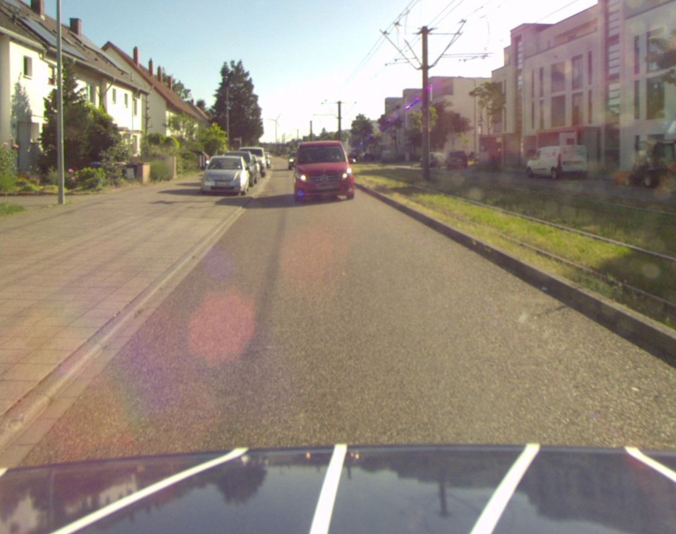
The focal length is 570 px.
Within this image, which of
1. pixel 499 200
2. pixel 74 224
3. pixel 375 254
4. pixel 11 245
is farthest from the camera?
pixel 499 200

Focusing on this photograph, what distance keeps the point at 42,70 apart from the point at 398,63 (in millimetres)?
16186

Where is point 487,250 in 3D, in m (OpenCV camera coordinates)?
(2.16, -0.28, 8.22)

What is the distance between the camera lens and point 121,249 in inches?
383

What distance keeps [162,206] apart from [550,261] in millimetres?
11900

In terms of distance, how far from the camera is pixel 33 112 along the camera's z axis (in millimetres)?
23837

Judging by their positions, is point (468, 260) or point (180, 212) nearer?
point (468, 260)

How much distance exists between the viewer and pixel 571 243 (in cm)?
933

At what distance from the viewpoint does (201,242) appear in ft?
35.1

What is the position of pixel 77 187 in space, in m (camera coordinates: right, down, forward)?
(-9.77, -3.06, 21.23)

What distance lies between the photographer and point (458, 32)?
23997mm

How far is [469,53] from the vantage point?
79.1 ft

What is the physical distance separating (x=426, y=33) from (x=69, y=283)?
2169 cm

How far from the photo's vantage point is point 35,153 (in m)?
24.3

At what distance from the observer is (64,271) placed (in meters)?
7.99

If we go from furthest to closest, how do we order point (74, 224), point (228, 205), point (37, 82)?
1. point (37, 82)
2. point (228, 205)
3. point (74, 224)

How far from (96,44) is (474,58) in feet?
98.9

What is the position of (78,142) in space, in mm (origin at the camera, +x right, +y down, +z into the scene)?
(-11007, -5334, 23614)

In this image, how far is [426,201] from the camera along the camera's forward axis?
1675cm

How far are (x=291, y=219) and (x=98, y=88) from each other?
2504cm

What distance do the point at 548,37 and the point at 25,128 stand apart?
42.6 m

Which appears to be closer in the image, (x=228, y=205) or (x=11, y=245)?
(x=11, y=245)
